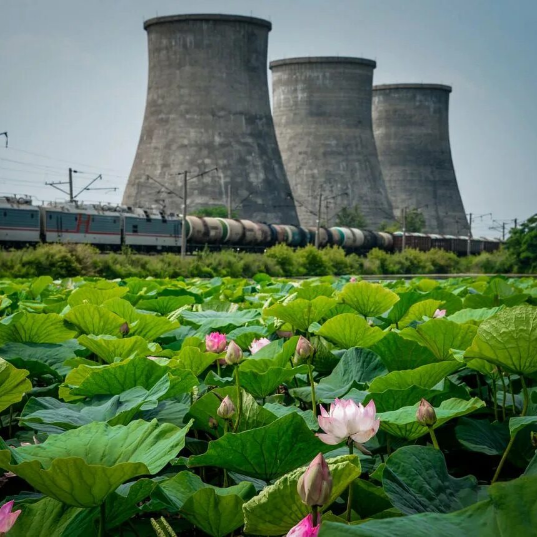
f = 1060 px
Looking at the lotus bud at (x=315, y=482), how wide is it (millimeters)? Somewhere near 71 mm.
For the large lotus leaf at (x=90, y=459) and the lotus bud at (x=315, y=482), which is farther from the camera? the large lotus leaf
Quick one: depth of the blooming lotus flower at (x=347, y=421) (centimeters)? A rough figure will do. Roughly 268 cm.
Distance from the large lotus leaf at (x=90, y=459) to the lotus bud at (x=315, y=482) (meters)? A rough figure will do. The distance is about 0.65 m.
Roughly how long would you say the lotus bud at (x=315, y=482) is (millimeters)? Maybe 115 mm.
